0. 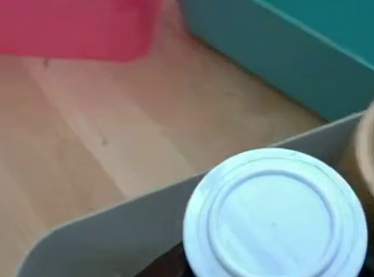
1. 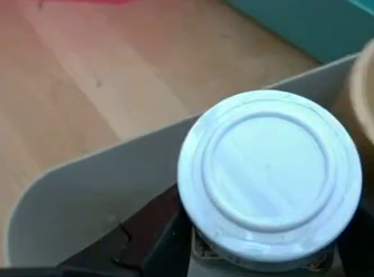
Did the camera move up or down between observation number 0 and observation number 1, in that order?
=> down
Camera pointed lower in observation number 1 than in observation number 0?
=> yes
